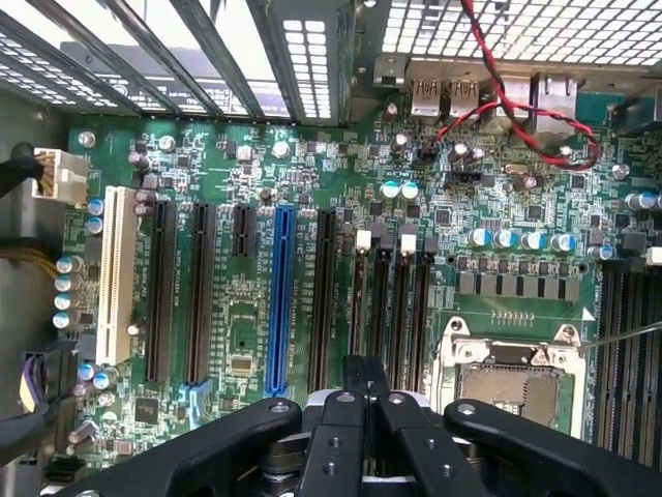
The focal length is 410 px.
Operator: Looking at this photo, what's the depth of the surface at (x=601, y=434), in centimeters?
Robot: 20.1 cm
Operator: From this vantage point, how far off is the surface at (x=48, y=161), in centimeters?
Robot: 18.1 cm
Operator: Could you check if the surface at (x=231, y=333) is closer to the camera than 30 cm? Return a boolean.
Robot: True
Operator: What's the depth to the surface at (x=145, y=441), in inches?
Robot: 8.2 in
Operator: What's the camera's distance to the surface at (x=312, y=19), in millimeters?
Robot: 110 mm
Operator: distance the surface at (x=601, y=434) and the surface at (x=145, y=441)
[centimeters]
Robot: 23.1 cm
